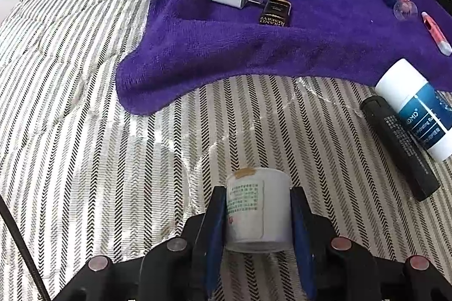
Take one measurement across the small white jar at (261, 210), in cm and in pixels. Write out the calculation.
Actual size ≈ 2.5 cm
Edges: (226, 210), (290, 210)
Apparent size = 290 − 226 = 64 px
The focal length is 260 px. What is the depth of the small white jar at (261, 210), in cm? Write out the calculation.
Distance = focal length × actual size / apparent size = 260 × 2.5 / 64 = 10.2 cm
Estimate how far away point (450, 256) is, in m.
0.121
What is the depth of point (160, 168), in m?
0.132
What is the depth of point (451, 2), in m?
0.341
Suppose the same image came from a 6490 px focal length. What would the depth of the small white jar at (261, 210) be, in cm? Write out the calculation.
Distance = focal length × actual size / apparent size = 6490 × 2.5 / 64 = 253.5 cm
